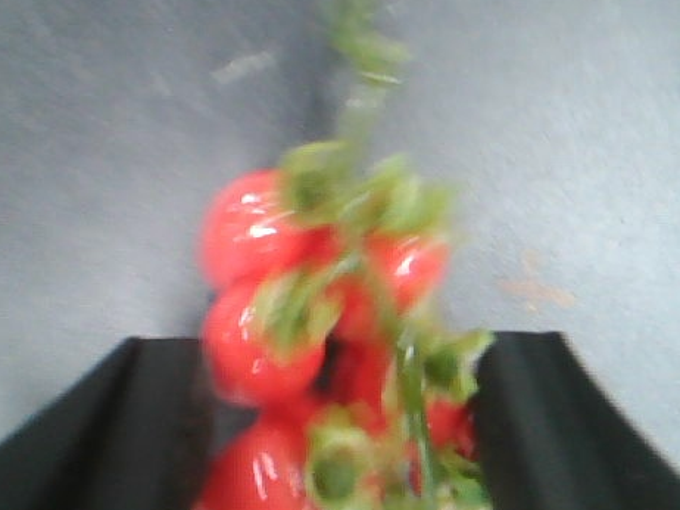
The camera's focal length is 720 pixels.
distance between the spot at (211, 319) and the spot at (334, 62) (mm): 63
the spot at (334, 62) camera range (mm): 157
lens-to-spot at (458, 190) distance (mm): 156
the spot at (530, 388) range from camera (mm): 98
